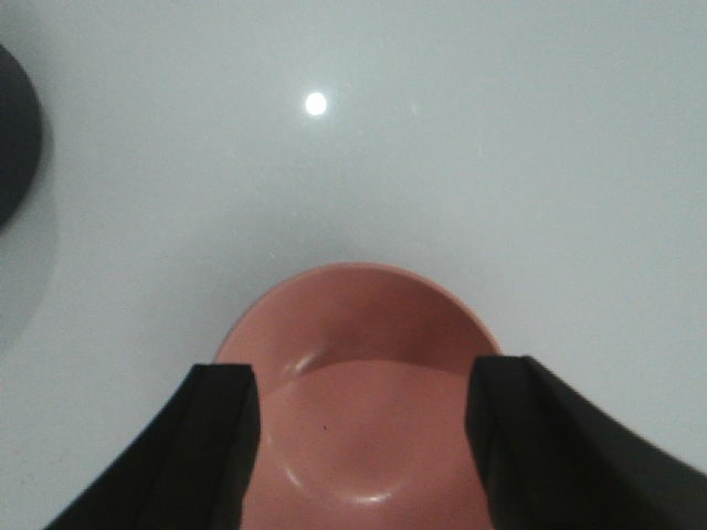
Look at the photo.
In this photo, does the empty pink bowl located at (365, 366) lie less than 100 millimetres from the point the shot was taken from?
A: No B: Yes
A: No
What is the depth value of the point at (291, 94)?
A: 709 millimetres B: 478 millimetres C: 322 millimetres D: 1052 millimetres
C: 322 millimetres
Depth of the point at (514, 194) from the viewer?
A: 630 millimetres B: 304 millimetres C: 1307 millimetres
B: 304 millimetres
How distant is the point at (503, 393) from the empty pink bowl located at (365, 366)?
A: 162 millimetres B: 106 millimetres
A: 162 millimetres
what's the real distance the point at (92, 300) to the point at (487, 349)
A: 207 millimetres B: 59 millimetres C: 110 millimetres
A: 207 millimetres
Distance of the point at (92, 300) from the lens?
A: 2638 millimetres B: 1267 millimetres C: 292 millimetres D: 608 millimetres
C: 292 millimetres
